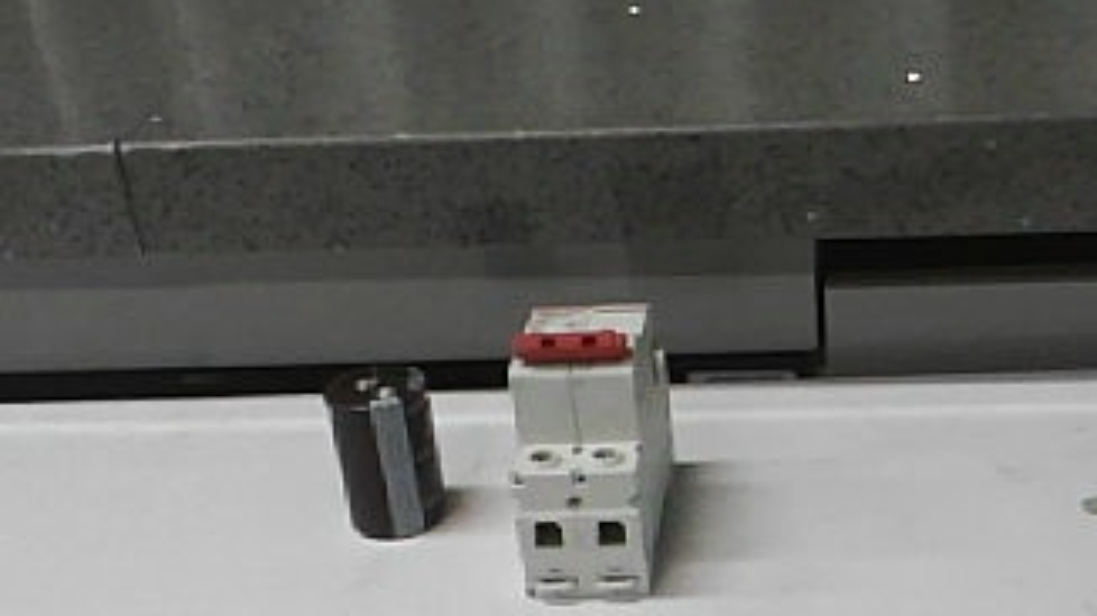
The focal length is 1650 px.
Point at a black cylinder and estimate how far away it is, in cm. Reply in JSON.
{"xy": [385, 452], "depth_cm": 49.3}
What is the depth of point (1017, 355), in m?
0.582
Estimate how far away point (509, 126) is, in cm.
54.0
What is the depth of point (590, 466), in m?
0.452
